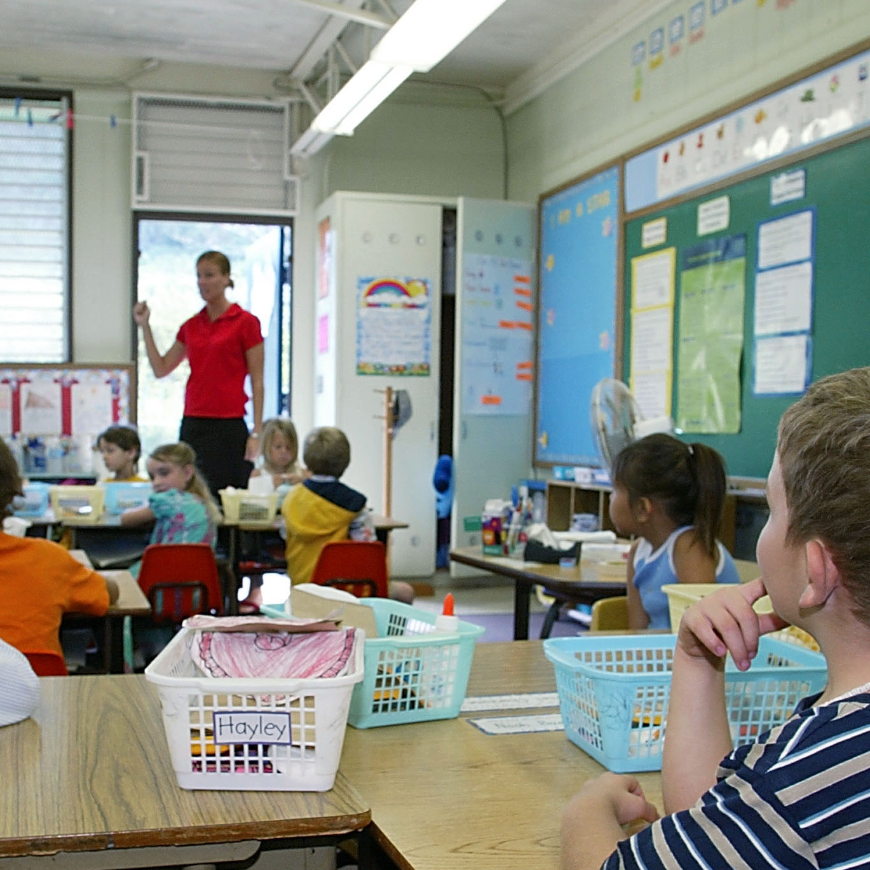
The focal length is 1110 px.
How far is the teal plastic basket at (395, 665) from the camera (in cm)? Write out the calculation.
Endpoints: (292, 588), (458, 714)
True size ≈ 29.0 cm
Size in the image = √((458 − 292)² + (714 − 588)²) = 208 px
Distance from the camera = focal length × true size ÷ size in the image = 1110 × 29.0 ÷ 208 = 154.8 cm
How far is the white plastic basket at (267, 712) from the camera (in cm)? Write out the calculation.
Endpoints: (145, 675), (362, 675)
True size ≈ 23.1 cm
Size in the image = 362 − 145 = 217 px
Distance from the camera = focal length × true size ÷ size in the image = 1110 × 23.1 ÷ 217 = 118.2 cm
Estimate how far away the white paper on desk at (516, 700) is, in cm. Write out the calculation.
Endpoints: (461, 705), (559, 698)
True size ≈ 15.0 cm
Size in the image = √((559 − 461)² + (705 − 698)²) = 98 px
Distance from the camera = focal length × true size ÷ size in the image = 1110 × 15.0 ÷ 98 = 169.9 cm
